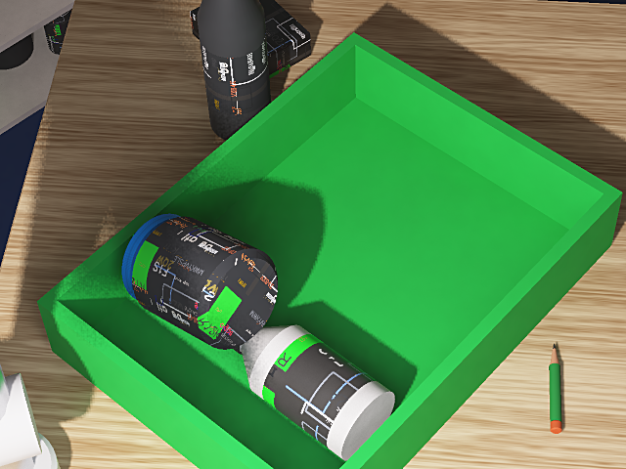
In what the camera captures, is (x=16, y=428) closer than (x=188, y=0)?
Yes

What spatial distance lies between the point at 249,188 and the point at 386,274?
6.19 inches

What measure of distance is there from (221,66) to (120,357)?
11.77 inches

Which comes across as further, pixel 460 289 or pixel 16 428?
pixel 460 289

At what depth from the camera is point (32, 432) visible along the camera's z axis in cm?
110.5

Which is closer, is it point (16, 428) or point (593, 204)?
point (16, 428)

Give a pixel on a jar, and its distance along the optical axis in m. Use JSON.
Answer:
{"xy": [201, 279], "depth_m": 1.166}

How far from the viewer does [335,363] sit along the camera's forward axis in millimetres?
1194

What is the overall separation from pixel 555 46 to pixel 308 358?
477mm

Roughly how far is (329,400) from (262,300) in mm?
98

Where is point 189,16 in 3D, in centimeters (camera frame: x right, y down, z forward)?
(-12.6, -22.2, 153.1)

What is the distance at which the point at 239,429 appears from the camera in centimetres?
123.3

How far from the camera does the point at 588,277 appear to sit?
1.319 m

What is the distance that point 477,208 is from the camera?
1.365 m

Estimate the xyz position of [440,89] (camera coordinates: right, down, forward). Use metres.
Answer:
(0.115, -0.131, 1.358)

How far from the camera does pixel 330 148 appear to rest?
4.641 ft

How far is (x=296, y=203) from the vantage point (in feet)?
4.511

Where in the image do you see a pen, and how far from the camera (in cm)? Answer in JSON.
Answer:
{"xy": [555, 394], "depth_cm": 123.7}

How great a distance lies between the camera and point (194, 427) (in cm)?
115.8
